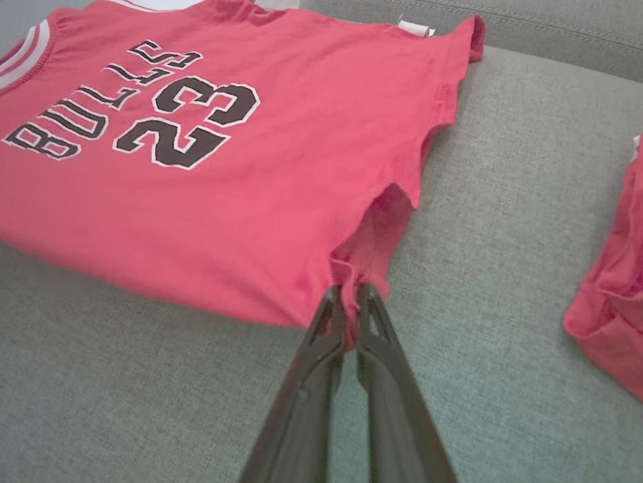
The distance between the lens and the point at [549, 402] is 5 inches.
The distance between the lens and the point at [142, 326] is 7 inches.
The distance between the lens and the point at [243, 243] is 7 inches.
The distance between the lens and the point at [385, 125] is 9 inches.
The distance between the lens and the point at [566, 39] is 14 inches.
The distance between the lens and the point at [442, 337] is 6 inches.
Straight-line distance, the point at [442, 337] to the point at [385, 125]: 6 inches.
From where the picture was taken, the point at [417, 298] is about 7 inches away.
